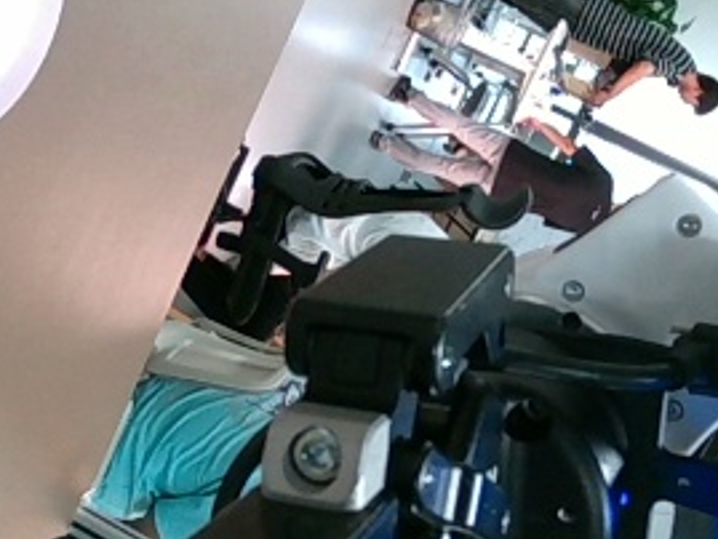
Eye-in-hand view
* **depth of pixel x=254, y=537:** 0.15 m
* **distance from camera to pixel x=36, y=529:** 1.47 m
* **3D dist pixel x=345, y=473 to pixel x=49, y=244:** 0.97 m
